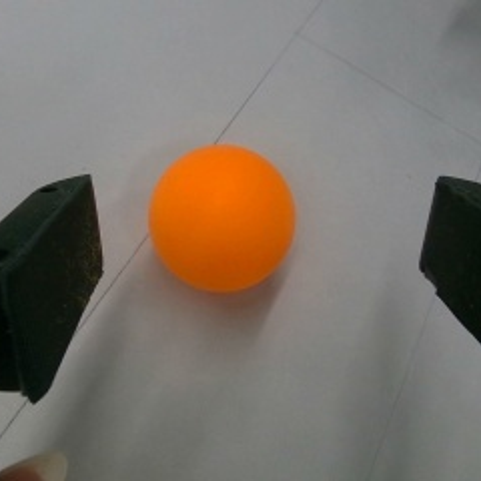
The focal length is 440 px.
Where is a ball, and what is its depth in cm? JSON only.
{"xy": [223, 217], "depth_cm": 10.3}
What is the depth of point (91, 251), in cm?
9.9
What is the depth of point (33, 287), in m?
0.074
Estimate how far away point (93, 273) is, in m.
0.100
